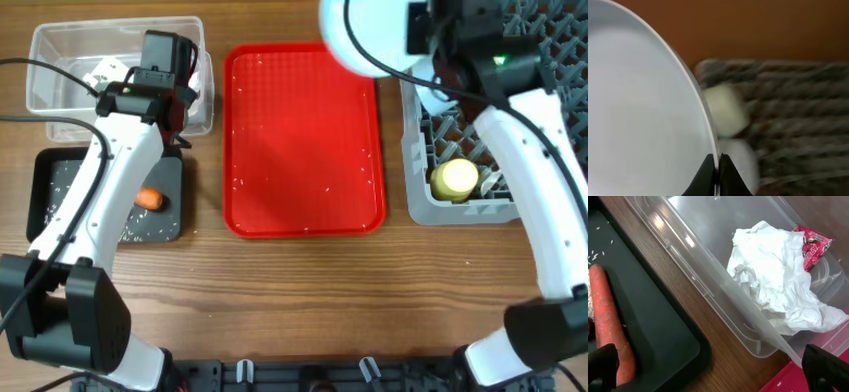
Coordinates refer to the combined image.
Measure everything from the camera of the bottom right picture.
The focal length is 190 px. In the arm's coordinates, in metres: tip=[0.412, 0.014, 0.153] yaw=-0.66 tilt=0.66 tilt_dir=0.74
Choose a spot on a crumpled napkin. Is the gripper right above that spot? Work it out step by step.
Crumpled napkin: at (776, 281)
Where the gripper would land: (694, 334)
Offset right in the picture: about 0.087 m
Offset up in the picture: about 0.062 m
Picture right, in the arm's axes = (cos(yaw), sin(yaw)) = (cos(-0.66), sin(-0.66)) = (0.790, -0.613)
Picture up, in the arm's axes = (-sin(yaw), cos(yaw)) = (0.613, 0.790)
Move = offset right * picture right + offset up * picture up = 0.087 * (0.790, -0.613) + 0.062 * (0.613, 0.790) = (0.107, -0.004) m
New position = tip + move = (0.412, 0.014) + (0.107, -0.004) = (0.519, 0.010) m
Length of the move = sqrt(0.107^2 + (-0.004)^2) = 0.107 m
Lined up (within 0.02 m)? 0.107 >= 0.02, so no
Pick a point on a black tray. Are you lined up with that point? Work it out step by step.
Black tray: at (665, 327)
Where the gripper would land: (694, 334)
Offset right in the picture: about -0.039 m
Offset up in the picture: about 0.010 m
Picture right, in the arm's axes = (cos(yaw), sin(yaw)) = (cos(-0.66), sin(-0.66)) = (0.790, -0.613)
Picture up, in the arm's axes = (-sin(yaw), cos(yaw)) = (0.613, 0.790)
Move = offset right * picture right + offset up * picture up = -0.039 * (0.790, -0.613) + 0.010 * (0.613, 0.790) = (-0.025, 0.032) m
New position = tip + move = (0.412, 0.014) + (-0.025, 0.032) = (0.387, 0.046) m
Length of the move = sqrt((-0.025)^2 + 0.032^2) = 0.041 m
Lined up (within 0.02 m)? 0.041 >= 0.02, so no
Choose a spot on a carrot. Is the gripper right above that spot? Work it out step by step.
Carrot: at (609, 318)
Where the gripper would land: (694, 334)
Offset right in the picture: about -0.100 m
Offset up in the picture: about 0.018 m
Picture right, in the arm's axes = (cos(yaw), sin(yaw)) = (cos(-0.66), sin(-0.66)) = (0.790, -0.613)
Picture up, in the arm's axes = (-sin(yaw), cos(yaw)) = (0.613, 0.790)
Move = offset right * picture right + offset up * picture up = -0.100 * (0.790, -0.613) + 0.018 * (0.613, 0.790) = (-0.068, 0.076) m
New position = tip + move = (0.412, 0.014) + (-0.068, 0.076) = (0.344, 0.090) m
Length of the move = sqrt((-0.068)^2 + 0.076^2) = 0.102 m
Lined up (within 0.02 m)? 0.102 >= 0.02, so no
